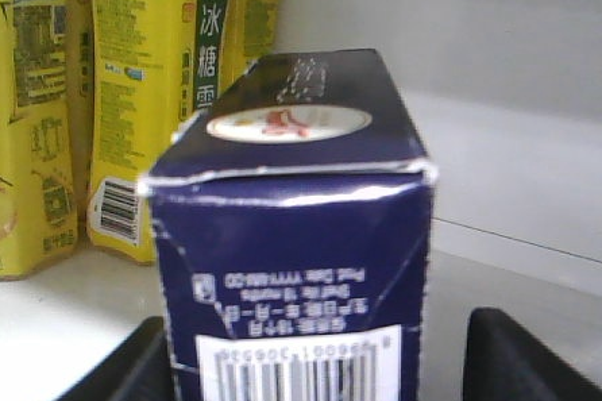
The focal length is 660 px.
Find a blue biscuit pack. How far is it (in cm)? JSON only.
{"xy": [289, 196], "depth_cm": 9.5}
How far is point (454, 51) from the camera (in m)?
0.374
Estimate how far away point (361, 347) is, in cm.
10.1
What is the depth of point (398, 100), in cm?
14.5
